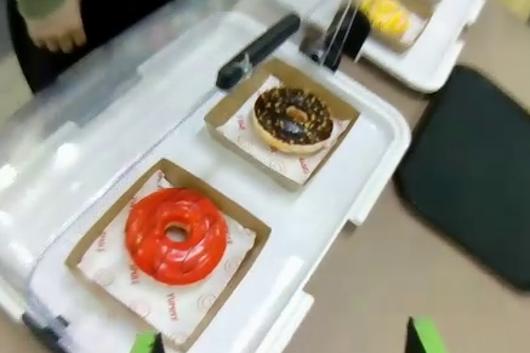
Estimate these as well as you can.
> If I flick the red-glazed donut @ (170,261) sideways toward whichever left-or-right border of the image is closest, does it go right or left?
Left
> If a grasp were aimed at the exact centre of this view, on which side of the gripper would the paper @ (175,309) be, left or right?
Left
